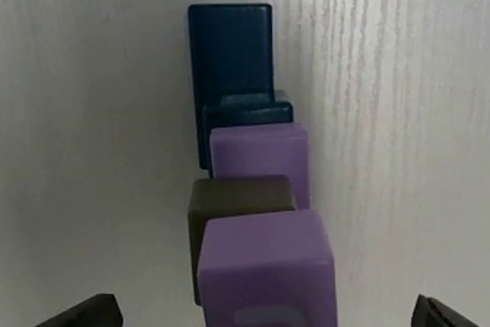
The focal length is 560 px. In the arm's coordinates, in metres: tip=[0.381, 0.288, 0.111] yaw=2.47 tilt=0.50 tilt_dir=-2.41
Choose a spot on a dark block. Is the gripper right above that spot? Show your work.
Dark block: pixel (229, 197)
Spot straight below the gripper: (266, 307)
Error right in the picture ≈ -0.009 m
Error up in the picture ≈ 0.025 m
Picture right, in the arm's axes = (cos(yaw), sin(yaw)) = (cos(2.47), sin(2.47)) = (-0.783, 0.622)
Picture up, in the arm's axes = (-sin(yaw), cos(yaw)) = (-0.622, -0.783)
Move = error right × picture right + error up × picture up = -0.009 × (-0.783, 0.622) + 0.025 × (-0.622, -0.783) = (-0.009, -0.025) m
Goal = tip + move = (0.381, 0.288) + (-0.009, -0.025) = (0.372, 0.263) m
Distance to move = √((-0.009)² + (-0.025)²) = 0.027 m
Lined up (within 0.02 m)? 0.027 ≥ 0.02, so no
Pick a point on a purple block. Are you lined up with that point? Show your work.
Purple block: pixel (265, 268)
Spot straight below the gripper: (266, 307)
Error right in the picture ≈ 0.000 m
Error up in the picture ≈ 0.021 m
Picture right, in the arm's axes = (cos(yaw), sin(yaw)) = (cos(2.47), sin(2.47)) = (-0.783, 0.622)
Picture up, in the arm's axes = (-sin(yaw), cos(yaw)) = (-0.622, -0.783)
Move = error right × picture right + error up × picture up = 0.000 × (-0.783, 0.622) + 0.021 × (-0.622, -0.783) = (-0.013, -0.016) m
Goal = tip + move = (0.381, 0.288) + (-0.013, -0.016) = (0.368, 0.272) m
Distance to move = √((-0.013)² + (-0.016)²) = 0.021 m
Lined up (within 0.02 m)? 0.021 ≥ 0.02, so no
